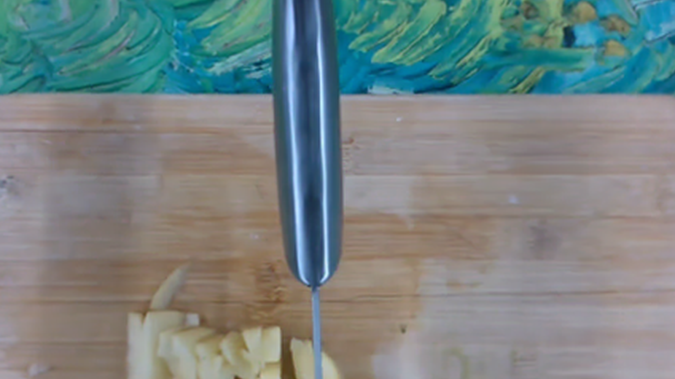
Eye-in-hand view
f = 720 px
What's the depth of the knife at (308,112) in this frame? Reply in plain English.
In camera coordinates, the knife at (308,112) has a depth of 16.1 centimetres.
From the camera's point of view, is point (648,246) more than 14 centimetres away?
Yes.
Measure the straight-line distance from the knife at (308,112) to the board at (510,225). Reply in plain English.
Between the knife at (308,112) and the board at (510,225), the distance is 20.6 centimetres.
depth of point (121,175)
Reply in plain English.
Point (121,175) lies at roughly 33.9 centimetres from the camera.
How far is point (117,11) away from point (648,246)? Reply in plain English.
Point (648,246) lies at a distance from point (117,11) of about 28.1 centimetres.
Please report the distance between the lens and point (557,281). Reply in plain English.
The estimated depth of point (557,281) from the camera is 34.4 centimetres.
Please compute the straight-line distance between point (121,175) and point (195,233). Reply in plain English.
Point (121,175) and point (195,233) sit about 4.4 centimetres from each other.
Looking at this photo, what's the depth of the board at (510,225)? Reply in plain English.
Relative to the camera, the board at (510,225) sits at a depth of 34.4 centimetres.
